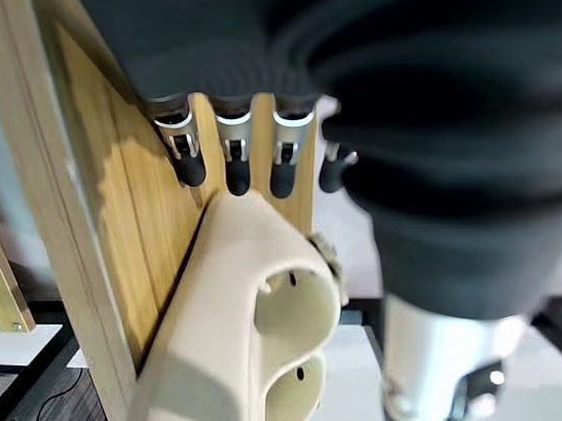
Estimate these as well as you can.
**Question:** Check which of point (x=229, y=411) and point (x=183, y=65) is farther from the camera.
**Answer:** It's point (x=229, y=411).

**Question:** Please tell me the depth of point (x=427, y=334) as seen from the camera. In centimetres, please.
**Answer:** Looks like 7.1 centimetres.

**Question:** What is the direct line distance between point (x=465, y=310) and point (x=187, y=378) in centimetres?
**Answer:** Roughly 8.3 centimetres.

**Question:** Guess how far point (x=253, y=280) is from the lens. In centimetres, please.
**Answer:** That's 13.0 centimetres.

**Question:** the depth at point (x=187, y=378) in centimetres?
**Answer:** Approximately 9.6 centimetres.

**Question:** Judging from the image, how far is point (x=253, y=280) from point (x=101, y=269) in centimetres?
**Answer:** I get 5.7 centimetres.

**Question:** Distance from point (x=229, y=411) to point (x=183, y=65) in centimetres?
**Answer:** Estimated: 9.3 centimetres.

